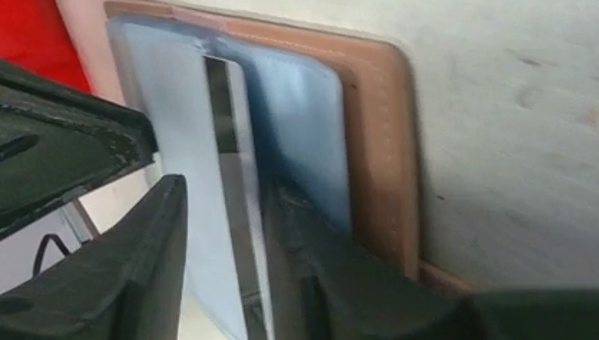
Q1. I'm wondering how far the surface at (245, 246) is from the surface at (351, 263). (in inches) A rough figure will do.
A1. 3 inches

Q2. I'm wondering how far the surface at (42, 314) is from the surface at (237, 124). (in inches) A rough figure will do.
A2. 4 inches

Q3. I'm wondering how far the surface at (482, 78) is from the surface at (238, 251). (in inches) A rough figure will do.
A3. 4 inches

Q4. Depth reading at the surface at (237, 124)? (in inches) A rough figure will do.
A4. 6 inches

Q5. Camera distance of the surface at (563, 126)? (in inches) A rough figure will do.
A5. 3 inches

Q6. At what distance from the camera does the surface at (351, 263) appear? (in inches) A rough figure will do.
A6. 4 inches

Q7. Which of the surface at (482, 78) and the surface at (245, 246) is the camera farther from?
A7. The surface at (245, 246)

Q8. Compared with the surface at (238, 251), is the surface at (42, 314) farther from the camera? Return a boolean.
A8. False

